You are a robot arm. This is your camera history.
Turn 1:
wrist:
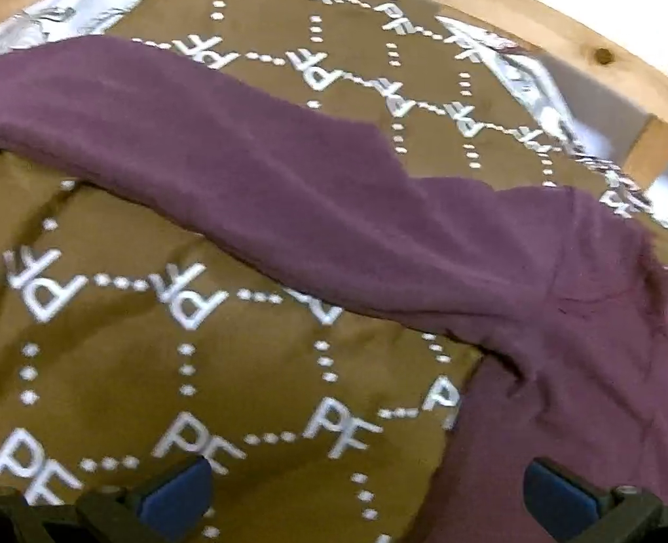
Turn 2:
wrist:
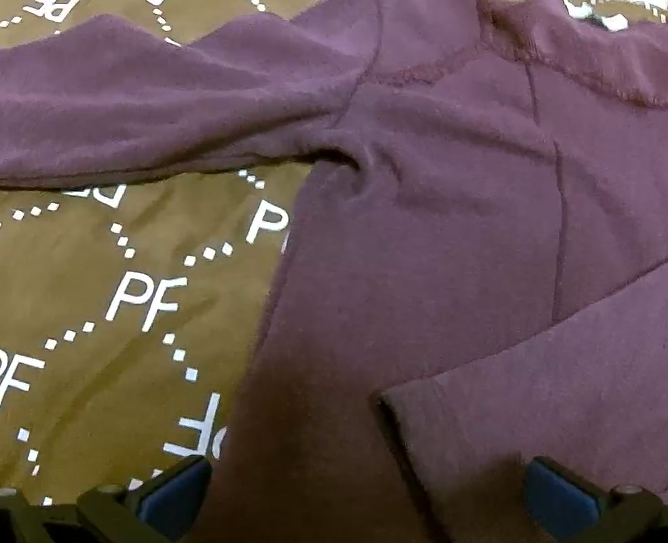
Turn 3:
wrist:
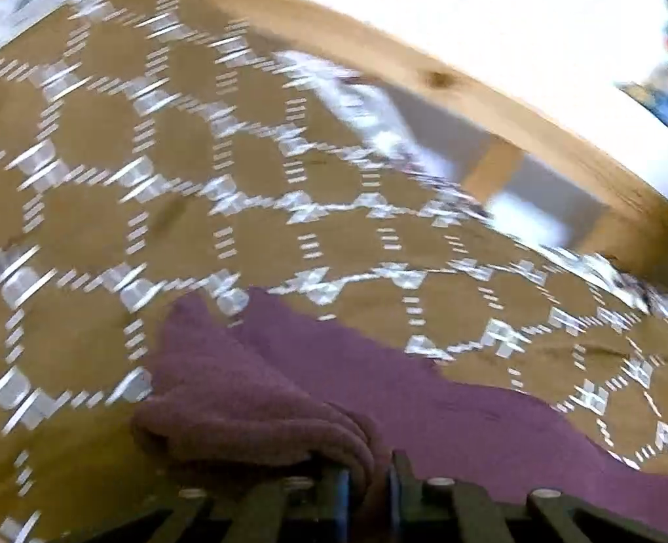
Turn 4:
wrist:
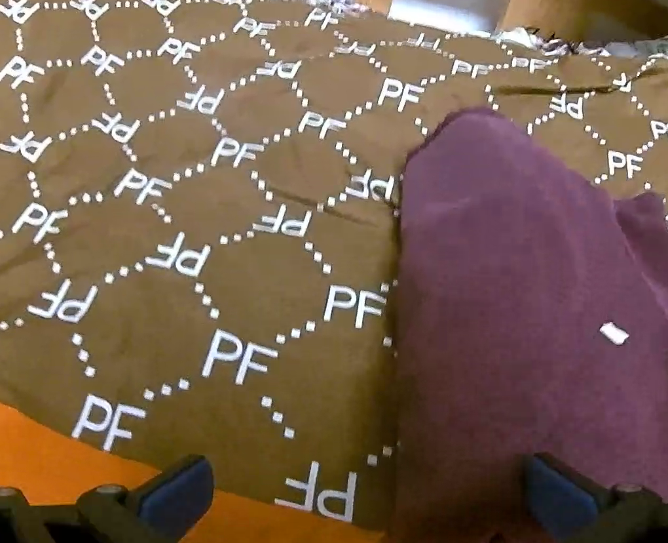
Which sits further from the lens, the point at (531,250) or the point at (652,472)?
the point at (531,250)

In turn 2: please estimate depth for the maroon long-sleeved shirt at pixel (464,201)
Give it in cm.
approx. 22.4 centimeters

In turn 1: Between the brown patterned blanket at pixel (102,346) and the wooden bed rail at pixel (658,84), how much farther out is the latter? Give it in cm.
approx. 23.0 centimeters

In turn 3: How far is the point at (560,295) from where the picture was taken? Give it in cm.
approx. 42.6 centimeters

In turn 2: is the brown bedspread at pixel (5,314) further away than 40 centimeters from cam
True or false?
false

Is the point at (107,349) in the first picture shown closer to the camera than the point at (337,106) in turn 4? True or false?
true

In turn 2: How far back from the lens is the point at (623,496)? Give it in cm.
approx. 8.0 centimeters

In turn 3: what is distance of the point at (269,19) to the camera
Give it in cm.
approx. 51.4 centimeters

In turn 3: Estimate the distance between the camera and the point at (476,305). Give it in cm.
approx. 38.7 centimeters

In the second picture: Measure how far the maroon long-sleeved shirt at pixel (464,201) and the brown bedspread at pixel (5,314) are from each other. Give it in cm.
approx. 21.5 centimeters

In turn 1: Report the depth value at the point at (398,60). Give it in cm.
approx. 34.8 centimeters

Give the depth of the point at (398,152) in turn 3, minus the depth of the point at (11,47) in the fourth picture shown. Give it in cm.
23.8 centimeters

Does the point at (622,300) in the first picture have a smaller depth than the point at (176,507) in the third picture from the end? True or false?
false

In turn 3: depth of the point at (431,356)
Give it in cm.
approx. 35.5 centimeters

